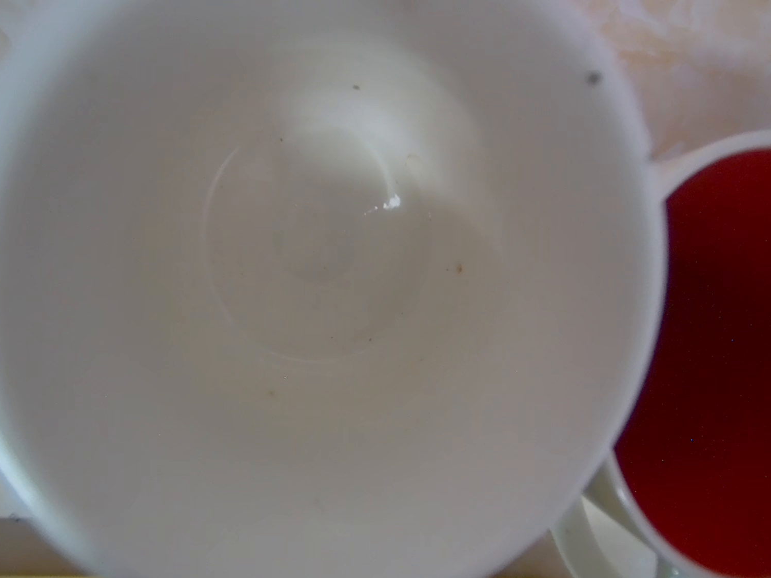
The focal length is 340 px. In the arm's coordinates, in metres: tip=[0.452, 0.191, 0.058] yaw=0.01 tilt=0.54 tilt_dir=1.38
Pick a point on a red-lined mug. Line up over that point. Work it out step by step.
Red-lined mug: pixel (757, 362)
Where the gripper would land: (364, 441)
Offset right in the picture ≈ 0.107 m
Offset up in the picture ≈ 0.034 m
Picture right, in the arm's axes = (cos(yaw), sin(yaw)) = (cos(0.01), sin(0.01)) = (1.000, 0.010)
Picture up, in the arm's axes = (-sin(yaw), cos(yaw)) = (-0.010, 1.000)
Move = offset right × picture right + offset up × picture up = 0.107 × (1.000, 0.010) + 0.034 × (-0.010, 1.000) = (0.107, 0.035) m
Goal = tip + move = (0.452, 0.191) + (0.107, 0.035) = (0.559, 0.226) m
Distance to move = √(0.107² + 0.035²) = 0.113 m
Lined up already (within 0.02 m)? 0.113 ≥ 0.02, so no
